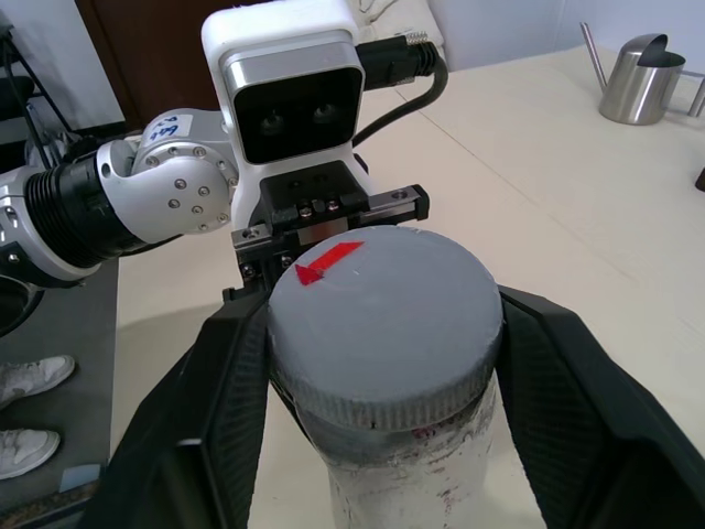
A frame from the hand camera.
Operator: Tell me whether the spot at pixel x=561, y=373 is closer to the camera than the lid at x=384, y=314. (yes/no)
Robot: Yes.
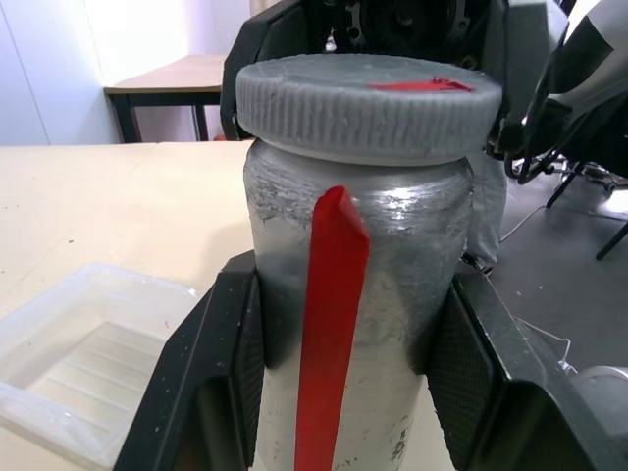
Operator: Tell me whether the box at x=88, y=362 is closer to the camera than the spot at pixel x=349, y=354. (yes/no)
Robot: No.
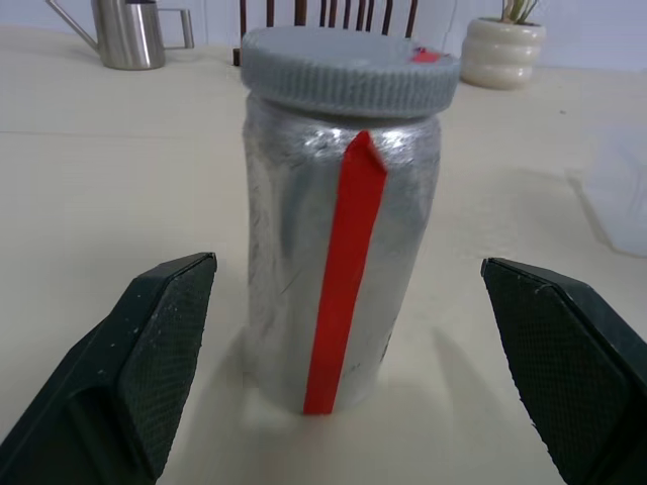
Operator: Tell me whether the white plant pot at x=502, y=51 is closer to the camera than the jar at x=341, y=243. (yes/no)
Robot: No.
